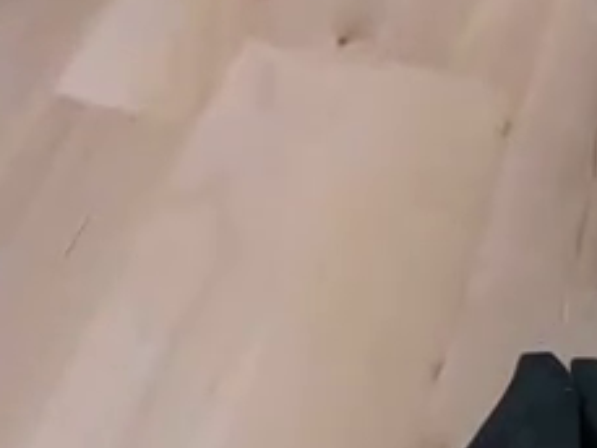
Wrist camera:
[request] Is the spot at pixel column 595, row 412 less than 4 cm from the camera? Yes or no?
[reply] No.
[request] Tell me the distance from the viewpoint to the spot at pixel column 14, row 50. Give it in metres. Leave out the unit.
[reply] 0.276
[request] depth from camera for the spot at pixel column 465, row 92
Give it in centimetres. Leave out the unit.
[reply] 24.9
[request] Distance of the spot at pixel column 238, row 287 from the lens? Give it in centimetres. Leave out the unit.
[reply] 22.6
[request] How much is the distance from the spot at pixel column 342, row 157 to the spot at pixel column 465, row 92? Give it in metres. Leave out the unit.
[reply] 0.042
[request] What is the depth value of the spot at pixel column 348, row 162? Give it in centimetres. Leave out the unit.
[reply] 24.2
